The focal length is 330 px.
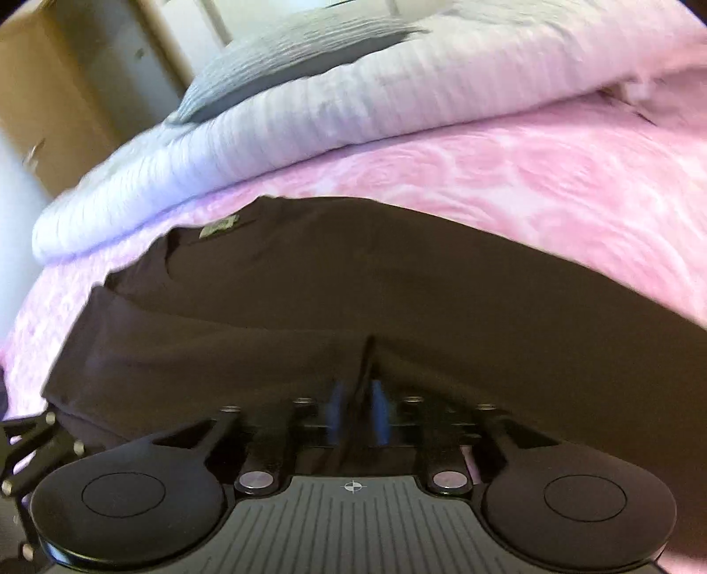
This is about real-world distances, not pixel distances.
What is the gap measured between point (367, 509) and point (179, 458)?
41mm

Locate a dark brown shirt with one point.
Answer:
(354, 287)

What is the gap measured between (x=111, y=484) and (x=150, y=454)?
13 millimetres

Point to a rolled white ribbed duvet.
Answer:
[309, 119]

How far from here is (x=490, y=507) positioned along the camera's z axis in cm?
4.5

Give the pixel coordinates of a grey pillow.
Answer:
[274, 58]

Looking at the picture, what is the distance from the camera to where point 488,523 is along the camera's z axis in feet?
0.138

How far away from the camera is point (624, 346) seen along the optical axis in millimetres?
119

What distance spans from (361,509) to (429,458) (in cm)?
2.0

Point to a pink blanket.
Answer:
(508, 177)

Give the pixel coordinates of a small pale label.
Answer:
[219,227]

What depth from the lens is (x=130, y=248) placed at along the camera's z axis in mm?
421

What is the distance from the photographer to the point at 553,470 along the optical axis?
0.168 feet

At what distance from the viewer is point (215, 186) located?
40.2 cm

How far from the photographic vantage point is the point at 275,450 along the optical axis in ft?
0.217

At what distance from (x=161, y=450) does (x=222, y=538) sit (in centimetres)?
3.0

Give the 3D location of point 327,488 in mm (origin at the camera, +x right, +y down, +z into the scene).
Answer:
(-3, 34, 55)

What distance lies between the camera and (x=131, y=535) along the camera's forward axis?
1.39 inches

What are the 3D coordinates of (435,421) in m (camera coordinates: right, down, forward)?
(0.024, 0.029, 0.079)
